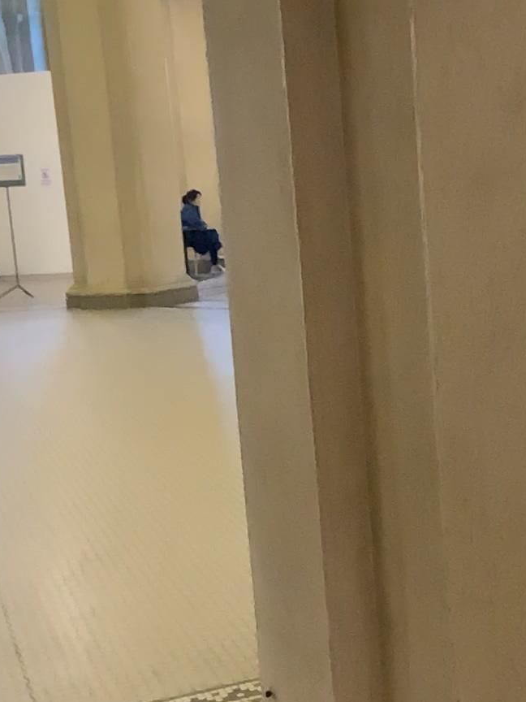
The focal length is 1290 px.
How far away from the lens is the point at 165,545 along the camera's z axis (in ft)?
16.6

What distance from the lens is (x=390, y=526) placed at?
90.0 inches

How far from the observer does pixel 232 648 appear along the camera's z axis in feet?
13.3

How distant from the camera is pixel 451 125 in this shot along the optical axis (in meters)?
1.64

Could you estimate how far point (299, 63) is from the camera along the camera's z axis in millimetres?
2276

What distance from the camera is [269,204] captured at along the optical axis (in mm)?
2468

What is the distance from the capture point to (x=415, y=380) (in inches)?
84.0

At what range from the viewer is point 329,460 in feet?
7.72

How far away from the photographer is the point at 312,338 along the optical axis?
7.63ft
